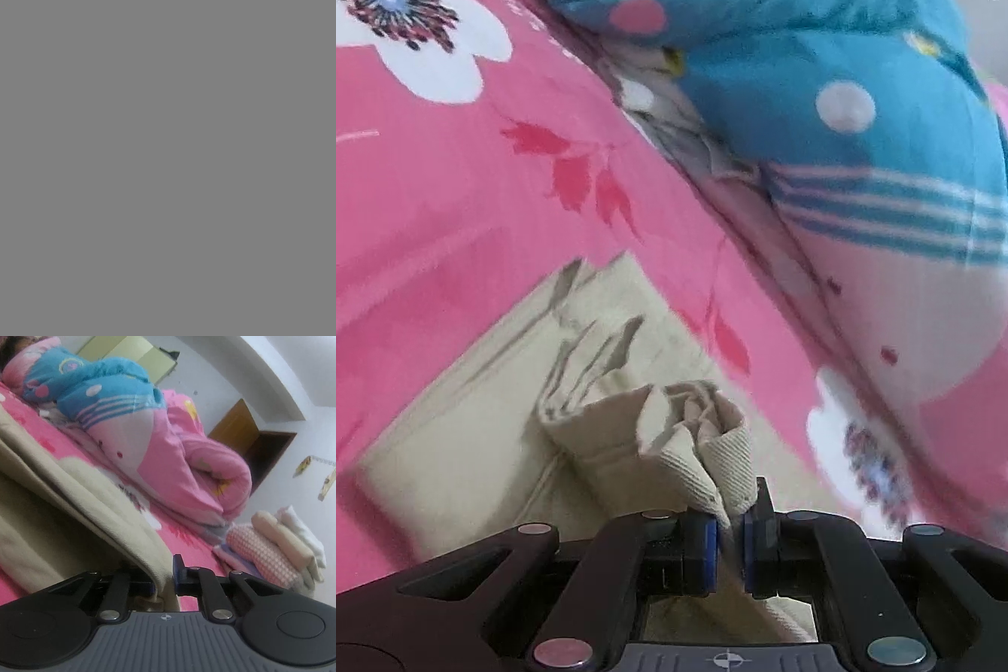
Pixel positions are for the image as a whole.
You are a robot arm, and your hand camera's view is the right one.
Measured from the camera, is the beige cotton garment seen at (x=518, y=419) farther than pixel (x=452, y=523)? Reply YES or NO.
YES
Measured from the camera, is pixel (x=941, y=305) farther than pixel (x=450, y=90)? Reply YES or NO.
YES
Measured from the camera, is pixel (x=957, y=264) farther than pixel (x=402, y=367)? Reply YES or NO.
YES
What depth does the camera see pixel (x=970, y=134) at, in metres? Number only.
0.517
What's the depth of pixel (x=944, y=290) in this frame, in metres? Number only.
0.500
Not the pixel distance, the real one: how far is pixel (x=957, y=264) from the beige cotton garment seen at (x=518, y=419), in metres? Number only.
0.457
